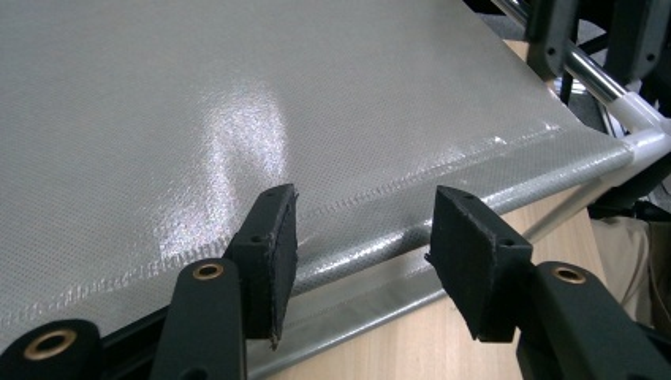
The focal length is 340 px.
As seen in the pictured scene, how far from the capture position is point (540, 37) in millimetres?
151

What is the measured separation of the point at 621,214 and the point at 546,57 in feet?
1.699

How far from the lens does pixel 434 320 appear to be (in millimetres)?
287

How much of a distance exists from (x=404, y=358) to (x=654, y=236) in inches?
14.23

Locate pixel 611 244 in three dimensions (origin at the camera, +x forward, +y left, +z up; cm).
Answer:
(40.2, -32.6, -6.4)

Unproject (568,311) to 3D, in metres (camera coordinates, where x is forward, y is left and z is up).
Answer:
(0.058, -0.039, -0.020)

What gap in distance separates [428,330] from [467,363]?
0.038 metres

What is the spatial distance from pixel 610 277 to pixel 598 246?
37 millimetres

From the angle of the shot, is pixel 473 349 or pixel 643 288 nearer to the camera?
pixel 473 349

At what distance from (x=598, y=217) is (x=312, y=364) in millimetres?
492

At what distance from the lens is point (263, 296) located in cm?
7.2

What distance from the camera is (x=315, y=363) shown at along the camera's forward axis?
0.877 ft

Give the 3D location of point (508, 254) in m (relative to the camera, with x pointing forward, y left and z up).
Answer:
(0.069, -0.035, -0.013)

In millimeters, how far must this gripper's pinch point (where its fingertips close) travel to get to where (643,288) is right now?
439

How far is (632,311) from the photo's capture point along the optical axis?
0.373 m

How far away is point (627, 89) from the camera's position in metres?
0.155

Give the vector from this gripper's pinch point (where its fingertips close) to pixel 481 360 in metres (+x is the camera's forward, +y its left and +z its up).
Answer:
(0.159, -0.107, -0.128)

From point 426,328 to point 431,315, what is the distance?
1.1 cm

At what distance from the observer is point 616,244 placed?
40.2cm

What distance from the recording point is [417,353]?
0.898ft

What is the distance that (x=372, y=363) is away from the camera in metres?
0.269

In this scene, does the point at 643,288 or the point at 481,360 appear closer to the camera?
the point at 481,360
